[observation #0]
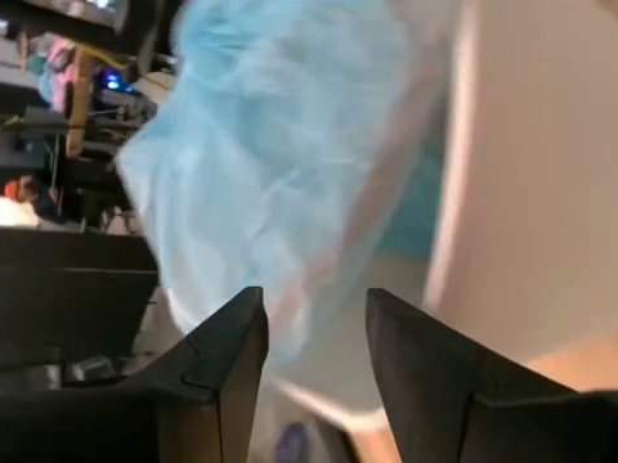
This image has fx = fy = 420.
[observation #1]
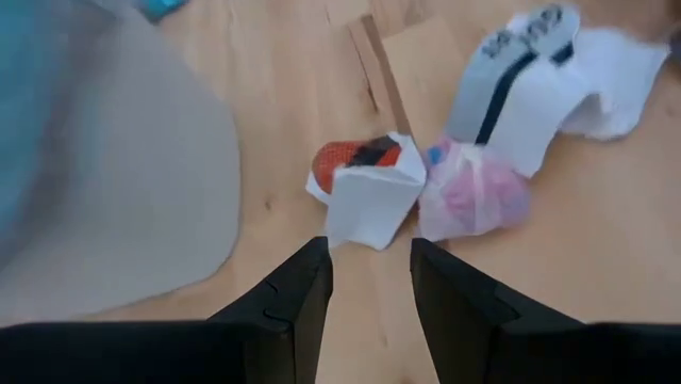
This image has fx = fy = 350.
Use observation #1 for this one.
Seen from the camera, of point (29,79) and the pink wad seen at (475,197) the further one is the pink wad seen at (475,197).
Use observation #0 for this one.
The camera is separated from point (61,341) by 136.5 inches.
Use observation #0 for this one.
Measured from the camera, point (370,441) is 20.5 inches away.
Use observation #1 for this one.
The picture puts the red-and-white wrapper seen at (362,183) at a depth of 6.8 inches.
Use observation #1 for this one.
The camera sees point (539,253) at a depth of 6.5 inches.
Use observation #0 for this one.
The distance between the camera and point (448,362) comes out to 2.7 inches.
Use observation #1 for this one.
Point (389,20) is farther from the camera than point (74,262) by 4.4 inches.
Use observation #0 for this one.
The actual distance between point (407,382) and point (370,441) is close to 19.7 inches.
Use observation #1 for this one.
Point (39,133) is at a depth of 4.5 inches.
